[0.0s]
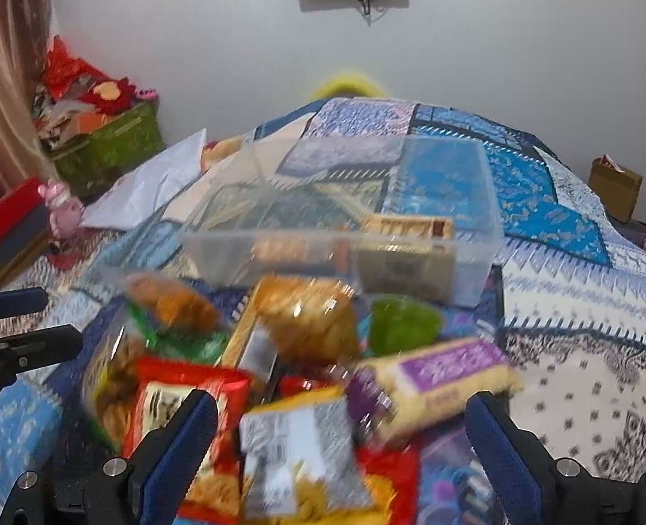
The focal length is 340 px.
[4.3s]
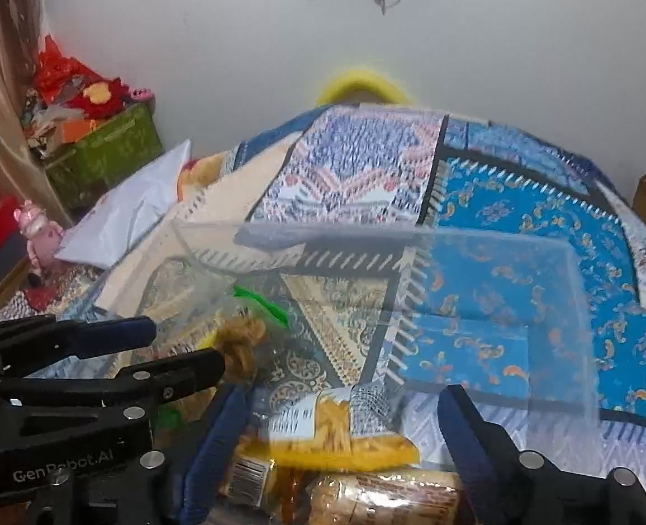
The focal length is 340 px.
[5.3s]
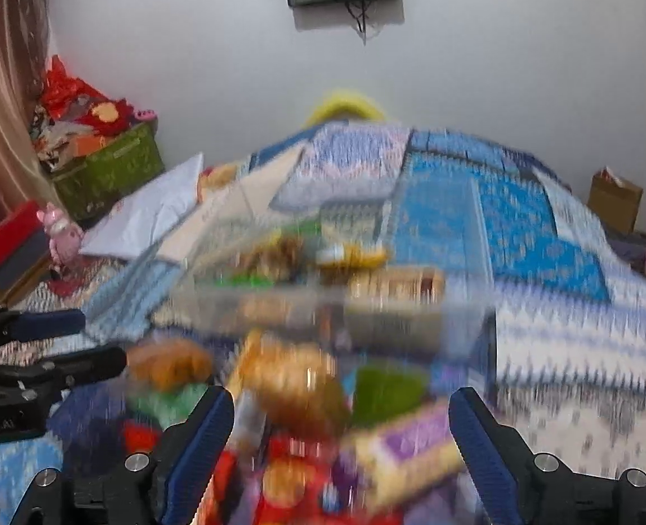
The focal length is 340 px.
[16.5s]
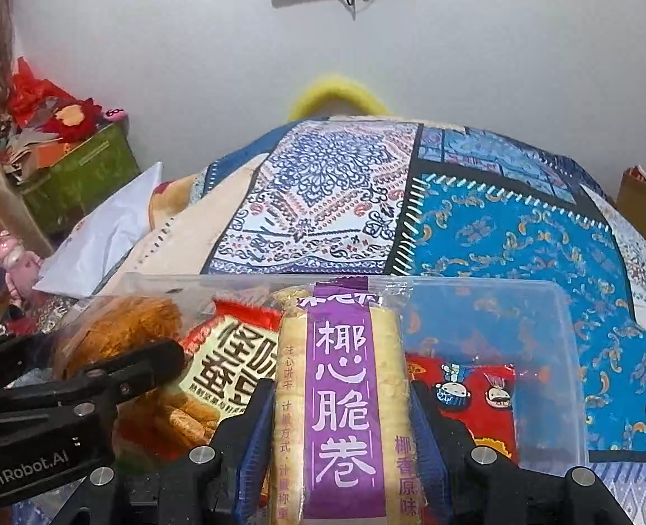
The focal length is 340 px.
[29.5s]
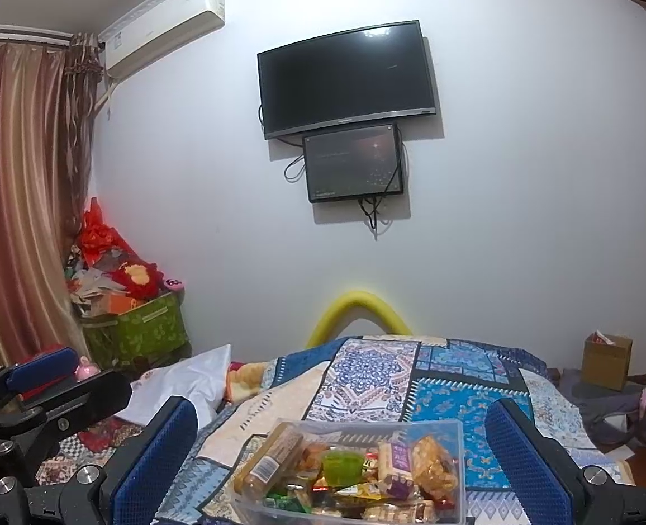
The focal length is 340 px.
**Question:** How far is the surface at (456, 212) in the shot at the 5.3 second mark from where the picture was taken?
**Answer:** The camera is 36.9cm from the surface at (456, 212) in the shot at the 5.3 second mark.

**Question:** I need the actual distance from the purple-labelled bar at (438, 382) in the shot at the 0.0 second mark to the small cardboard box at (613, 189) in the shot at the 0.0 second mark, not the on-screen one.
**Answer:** Approximately 126.1cm.

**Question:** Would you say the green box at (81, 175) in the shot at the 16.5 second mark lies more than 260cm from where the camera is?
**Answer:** no

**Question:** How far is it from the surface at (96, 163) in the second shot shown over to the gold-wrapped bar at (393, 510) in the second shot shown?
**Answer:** Close to 154.2cm.

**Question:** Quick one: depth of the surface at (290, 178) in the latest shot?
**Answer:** The depth is 153.0cm.

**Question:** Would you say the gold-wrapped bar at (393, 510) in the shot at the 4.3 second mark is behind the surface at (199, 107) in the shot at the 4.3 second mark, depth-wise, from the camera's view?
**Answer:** no

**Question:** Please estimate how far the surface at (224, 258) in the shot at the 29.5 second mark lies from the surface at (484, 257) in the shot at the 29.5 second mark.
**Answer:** ~122.2cm

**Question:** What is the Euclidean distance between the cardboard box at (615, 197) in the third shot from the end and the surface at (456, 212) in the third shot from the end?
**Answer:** Roughly 102.1cm in a straight line.

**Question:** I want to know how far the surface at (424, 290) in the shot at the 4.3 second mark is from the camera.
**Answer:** It's 23.1cm away.

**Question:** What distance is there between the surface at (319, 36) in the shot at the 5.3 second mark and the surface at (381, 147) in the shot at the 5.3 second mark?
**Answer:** My estimate is 94.8cm.

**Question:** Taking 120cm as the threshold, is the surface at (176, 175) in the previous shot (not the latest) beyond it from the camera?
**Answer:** yes

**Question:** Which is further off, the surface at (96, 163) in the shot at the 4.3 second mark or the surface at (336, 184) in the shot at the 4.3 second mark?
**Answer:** That's the surface at (96, 163) in the shot at the 4.3 second mark.

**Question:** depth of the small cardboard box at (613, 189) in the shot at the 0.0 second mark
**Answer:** About 89.3cm from the camera.

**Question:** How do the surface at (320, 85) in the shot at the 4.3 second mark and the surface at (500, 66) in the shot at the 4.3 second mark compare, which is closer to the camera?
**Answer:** Should be the surface at (500, 66) in the shot at the 4.3 second mark.

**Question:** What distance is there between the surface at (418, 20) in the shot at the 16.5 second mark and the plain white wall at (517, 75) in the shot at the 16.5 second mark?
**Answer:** Looks like 35.9cm.

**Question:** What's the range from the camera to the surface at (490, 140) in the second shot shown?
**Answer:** Estimated at 38.5cm.

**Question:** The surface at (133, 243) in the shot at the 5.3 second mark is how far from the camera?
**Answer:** About 83.3cm from the camera.

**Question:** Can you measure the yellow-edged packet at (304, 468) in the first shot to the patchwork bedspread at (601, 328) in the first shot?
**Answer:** approx 25.3cm

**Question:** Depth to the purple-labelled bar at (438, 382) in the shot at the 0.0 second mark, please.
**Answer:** Approximately 16.7cm.

